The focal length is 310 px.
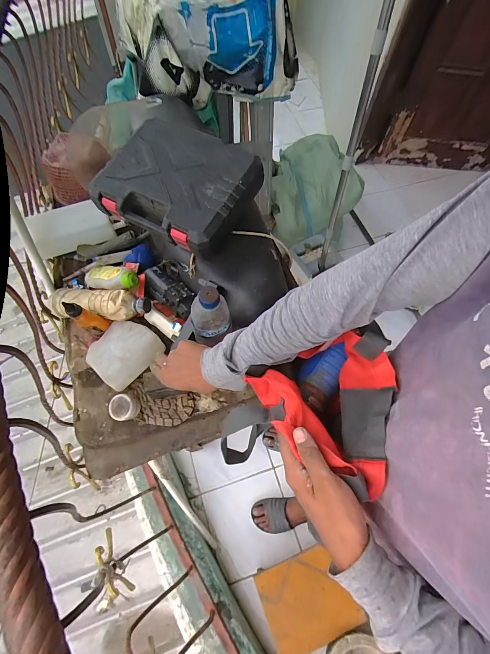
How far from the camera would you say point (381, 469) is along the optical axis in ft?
1.098

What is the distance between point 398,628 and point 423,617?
0.90 inches

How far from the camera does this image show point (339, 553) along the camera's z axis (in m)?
0.292

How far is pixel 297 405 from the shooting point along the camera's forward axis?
364 mm

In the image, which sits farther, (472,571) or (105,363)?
(105,363)

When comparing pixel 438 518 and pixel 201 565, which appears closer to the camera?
pixel 438 518

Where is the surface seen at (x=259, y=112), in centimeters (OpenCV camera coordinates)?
(4.9, -70.2, 102.2)

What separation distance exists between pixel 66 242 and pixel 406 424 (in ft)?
2.635

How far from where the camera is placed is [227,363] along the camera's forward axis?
43.0 cm

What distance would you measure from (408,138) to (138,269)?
1.888m

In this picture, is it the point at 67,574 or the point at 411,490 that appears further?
the point at 67,574

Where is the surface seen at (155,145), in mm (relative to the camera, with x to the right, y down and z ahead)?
(-188, -384, 659)

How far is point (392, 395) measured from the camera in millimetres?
383

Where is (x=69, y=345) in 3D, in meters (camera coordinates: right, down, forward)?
(-0.378, 0.039, 0.673)

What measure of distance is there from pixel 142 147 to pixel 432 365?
0.676 meters

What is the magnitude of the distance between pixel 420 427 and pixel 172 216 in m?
0.520

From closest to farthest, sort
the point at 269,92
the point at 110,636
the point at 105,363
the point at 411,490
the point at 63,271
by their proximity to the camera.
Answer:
1. the point at 411,490
2. the point at 105,363
3. the point at 63,271
4. the point at 269,92
5. the point at 110,636

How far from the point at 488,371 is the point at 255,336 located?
0.259 m

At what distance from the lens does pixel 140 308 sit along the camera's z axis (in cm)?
62.2

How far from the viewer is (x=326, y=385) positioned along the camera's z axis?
18.23 inches

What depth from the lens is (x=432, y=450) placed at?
0.889ft

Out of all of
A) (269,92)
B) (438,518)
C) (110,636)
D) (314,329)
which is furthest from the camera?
(110,636)

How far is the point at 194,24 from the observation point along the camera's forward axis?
766 mm
